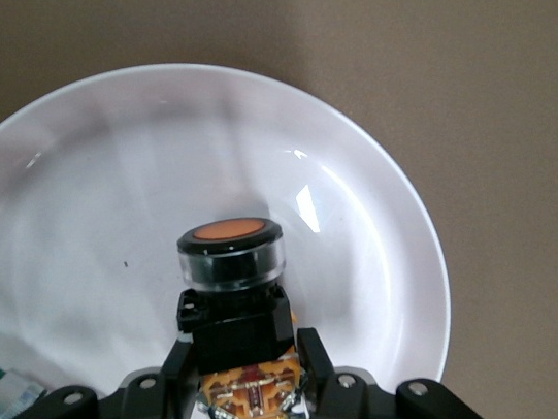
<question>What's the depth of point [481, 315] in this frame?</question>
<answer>about 16.6 cm</answer>
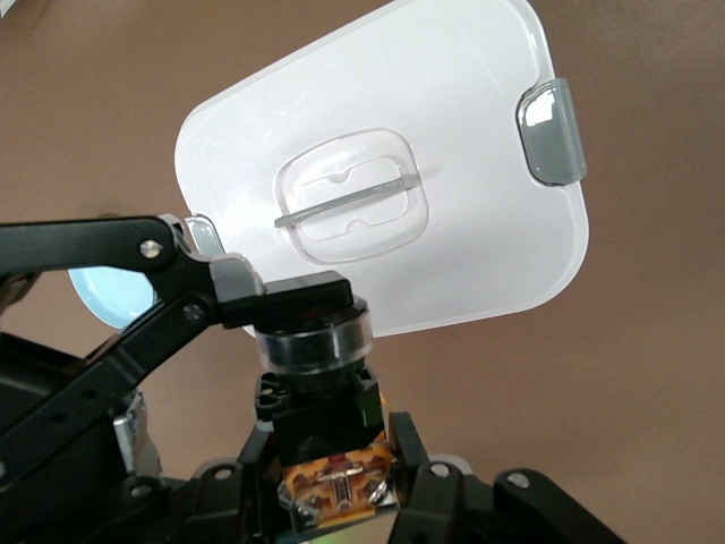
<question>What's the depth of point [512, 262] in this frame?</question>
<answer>about 31.9 cm</answer>
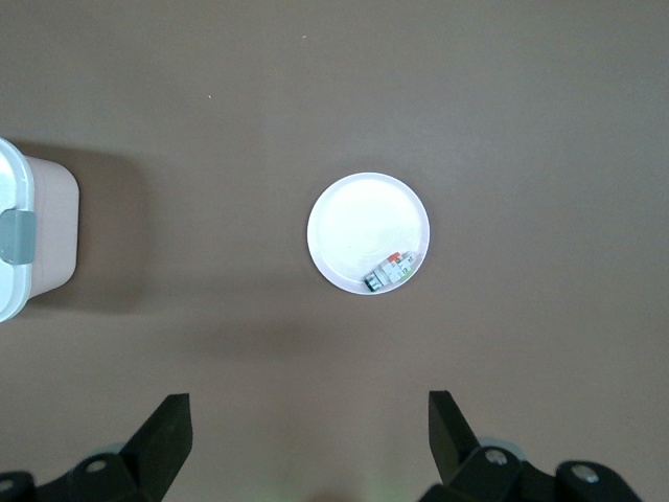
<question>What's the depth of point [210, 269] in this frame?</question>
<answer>about 63.7 cm</answer>
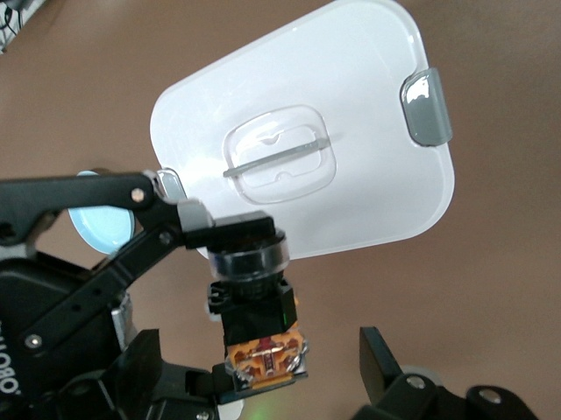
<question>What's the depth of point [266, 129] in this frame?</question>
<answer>about 36.1 cm</answer>
